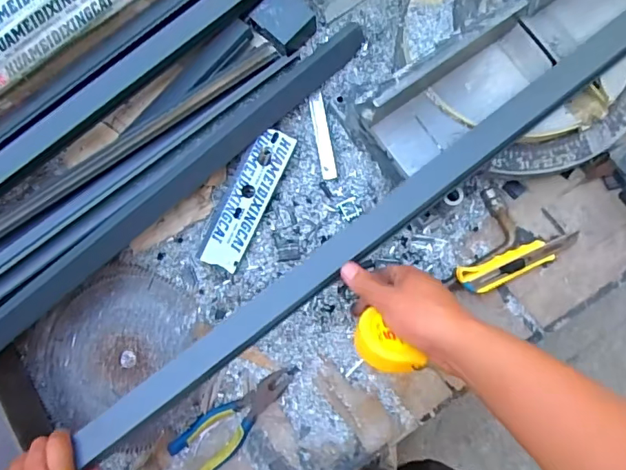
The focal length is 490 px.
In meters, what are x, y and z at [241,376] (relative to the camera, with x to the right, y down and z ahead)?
(-0.100, 0.196, 0.666)

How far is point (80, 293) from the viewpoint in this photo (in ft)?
2.264

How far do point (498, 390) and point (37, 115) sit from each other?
2.202 feet

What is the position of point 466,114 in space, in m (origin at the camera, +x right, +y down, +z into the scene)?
(0.193, -0.152, 0.631)

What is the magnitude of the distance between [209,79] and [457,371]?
515mm

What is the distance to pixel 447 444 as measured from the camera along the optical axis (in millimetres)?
1284

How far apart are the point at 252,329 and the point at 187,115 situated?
32.5 centimetres

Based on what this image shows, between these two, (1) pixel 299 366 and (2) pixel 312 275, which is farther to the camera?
(1) pixel 299 366

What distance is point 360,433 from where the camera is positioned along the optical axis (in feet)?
2.094

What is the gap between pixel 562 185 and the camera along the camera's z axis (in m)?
0.689

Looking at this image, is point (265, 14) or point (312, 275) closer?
point (312, 275)

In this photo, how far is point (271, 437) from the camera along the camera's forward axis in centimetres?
64.4

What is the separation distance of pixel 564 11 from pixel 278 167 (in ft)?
1.374

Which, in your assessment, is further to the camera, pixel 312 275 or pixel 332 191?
pixel 332 191

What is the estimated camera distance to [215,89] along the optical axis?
2.280 feet

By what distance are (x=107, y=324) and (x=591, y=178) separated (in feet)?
2.305

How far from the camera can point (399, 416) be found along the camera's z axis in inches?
25.28

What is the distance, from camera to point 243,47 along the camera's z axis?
698mm

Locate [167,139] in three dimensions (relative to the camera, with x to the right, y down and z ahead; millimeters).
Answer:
(-205, -133, 666)

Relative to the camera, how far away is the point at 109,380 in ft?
2.165

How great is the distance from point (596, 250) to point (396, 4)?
440mm
